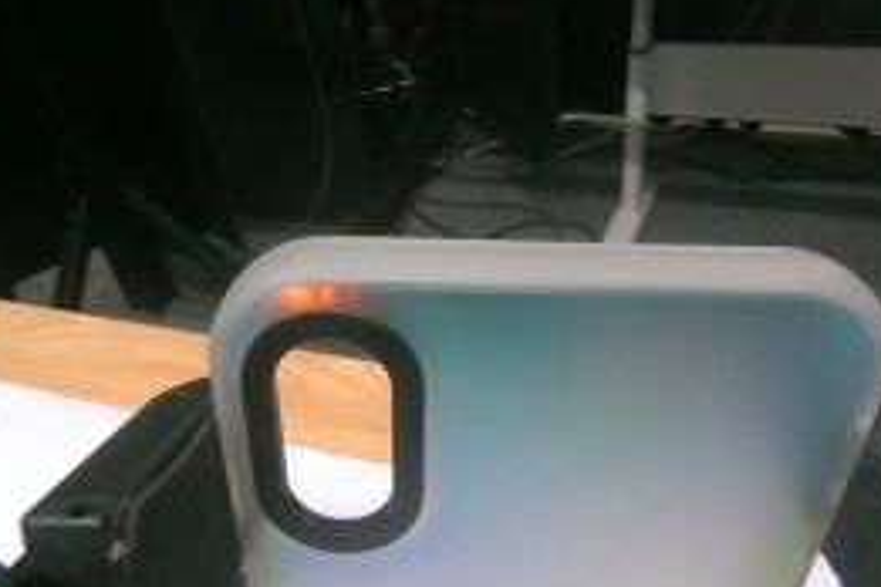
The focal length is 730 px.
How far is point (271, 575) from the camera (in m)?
0.086
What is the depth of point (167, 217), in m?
1.459
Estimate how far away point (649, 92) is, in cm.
147.6
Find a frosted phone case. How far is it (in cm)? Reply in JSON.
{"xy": [551, 531], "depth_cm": 8.3}
